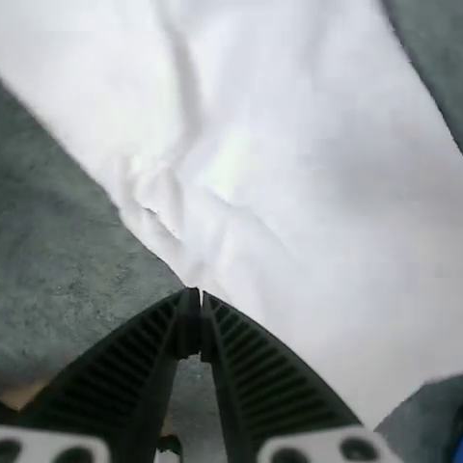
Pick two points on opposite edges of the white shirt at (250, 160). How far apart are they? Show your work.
True size ≈ 15.0 cm
Opposite edges: (150, 249), (394, 32)
Size in the image = √((394 − 150)² + (249 − 32)²) = 327 px
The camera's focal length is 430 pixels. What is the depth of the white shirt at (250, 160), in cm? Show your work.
Depth = focal length × true size / size in the image = 430 × 15.0 / 327 = 19.7 cm
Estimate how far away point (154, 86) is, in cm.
19.1
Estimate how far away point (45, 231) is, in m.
0.221
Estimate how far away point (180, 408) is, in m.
0.267
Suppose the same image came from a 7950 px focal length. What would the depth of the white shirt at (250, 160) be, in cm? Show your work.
Depth = focal length × true size / size in the image = 7950 × 15.0 / 327 = 364.7 cm
